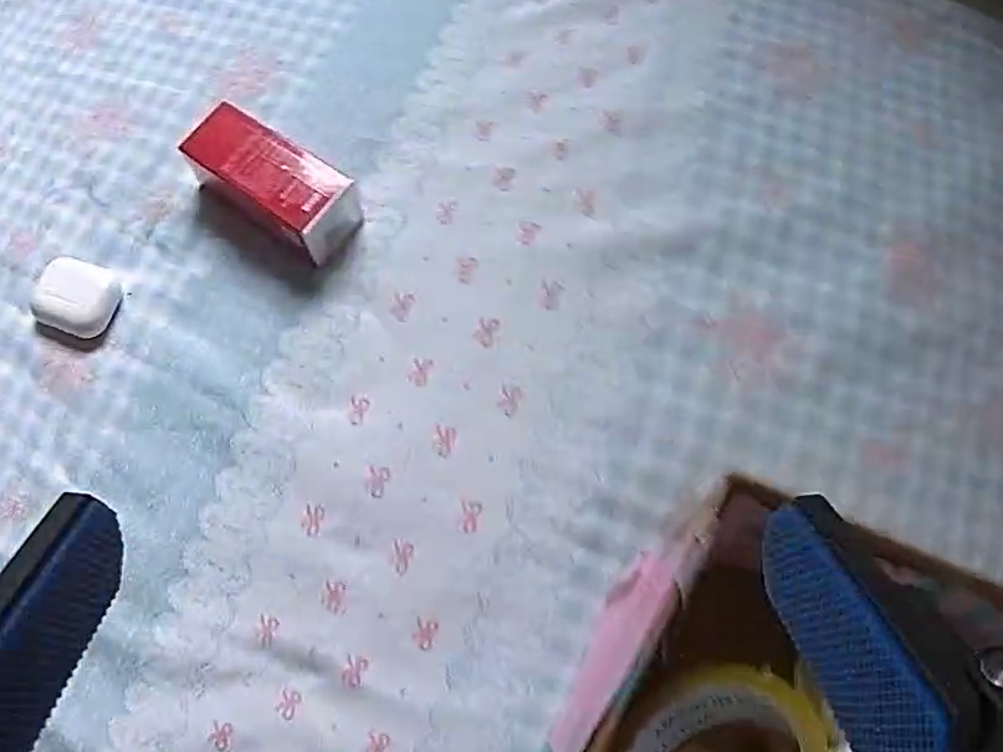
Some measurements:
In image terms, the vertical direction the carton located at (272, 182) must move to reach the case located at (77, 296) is down.
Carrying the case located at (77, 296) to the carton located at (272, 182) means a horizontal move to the right in the frame.
